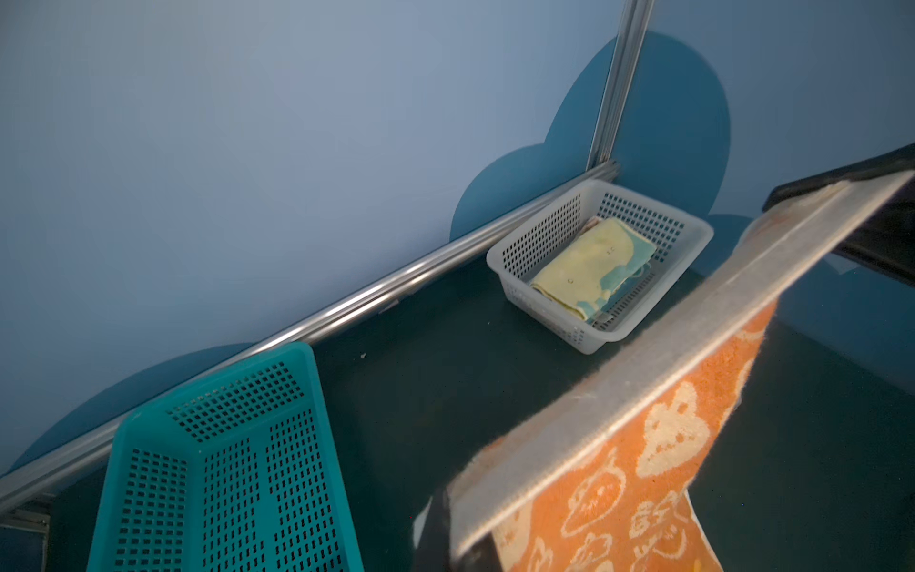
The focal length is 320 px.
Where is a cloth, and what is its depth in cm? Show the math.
Pixel: (589, 270)
Endpoints: (570, 244), (617, 289)
Apparent size = sqrt((617 - 570)**2 + (289 - 244)**2) = 65 px
Real size ~ 11.6 cm
Distance from the camera = focal length * real size / apparent size = 320 * 11.6 / 65 = 57.1 cm
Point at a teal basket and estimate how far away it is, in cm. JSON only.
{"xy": [224, 495], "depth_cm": 44.9}
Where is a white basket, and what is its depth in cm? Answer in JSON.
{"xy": [681, 233], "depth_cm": 60.0}
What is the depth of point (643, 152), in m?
0.690
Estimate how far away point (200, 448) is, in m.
0.478
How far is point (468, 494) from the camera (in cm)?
8.3
